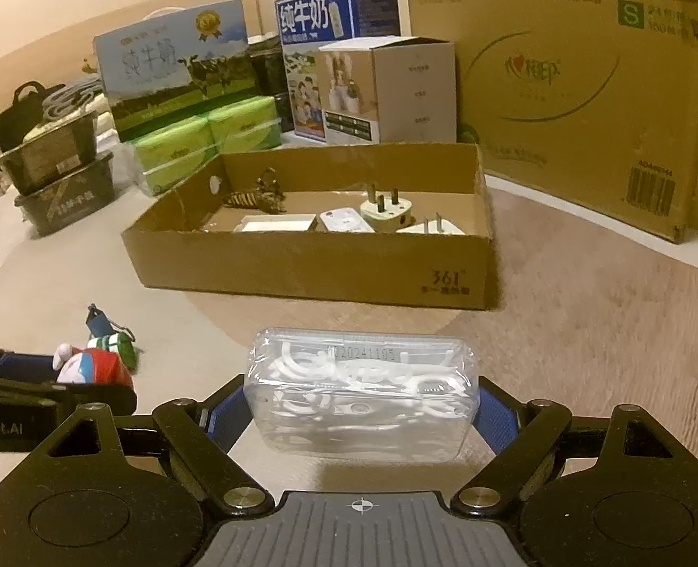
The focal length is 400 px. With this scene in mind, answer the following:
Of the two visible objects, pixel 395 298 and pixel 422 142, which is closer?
pixel 395 298

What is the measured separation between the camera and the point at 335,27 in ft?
1.70

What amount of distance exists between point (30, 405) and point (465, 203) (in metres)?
0.44

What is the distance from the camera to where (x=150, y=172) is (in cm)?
56.8

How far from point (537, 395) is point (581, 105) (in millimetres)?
324

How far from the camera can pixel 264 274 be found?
0.33m

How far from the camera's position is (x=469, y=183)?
1.478 feet

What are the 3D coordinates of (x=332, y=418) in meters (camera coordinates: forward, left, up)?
(0.119, 0.005, -0.042)

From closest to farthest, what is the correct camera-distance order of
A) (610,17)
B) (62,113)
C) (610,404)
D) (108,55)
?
(610,404), (610,17), (108,55), (62,113)

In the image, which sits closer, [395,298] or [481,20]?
[395,298]

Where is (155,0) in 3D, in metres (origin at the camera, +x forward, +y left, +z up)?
(1.291, 0.871, 1.248)

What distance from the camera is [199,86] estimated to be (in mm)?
613

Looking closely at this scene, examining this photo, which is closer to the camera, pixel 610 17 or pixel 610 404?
pixel 610 404

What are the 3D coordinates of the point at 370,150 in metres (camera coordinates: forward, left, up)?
(0.456, -0.024, 0.157)

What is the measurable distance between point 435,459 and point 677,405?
0.20 metres

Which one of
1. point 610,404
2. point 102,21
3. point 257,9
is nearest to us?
point 610,404

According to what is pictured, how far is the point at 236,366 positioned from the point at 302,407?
18.1cm

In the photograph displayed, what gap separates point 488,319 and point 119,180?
0.76 metres

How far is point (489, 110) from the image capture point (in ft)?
1.50

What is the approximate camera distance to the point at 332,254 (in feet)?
0.98

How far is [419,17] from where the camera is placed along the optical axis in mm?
459

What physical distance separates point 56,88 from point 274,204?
1.45 metres

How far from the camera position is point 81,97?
97.2 centimetres
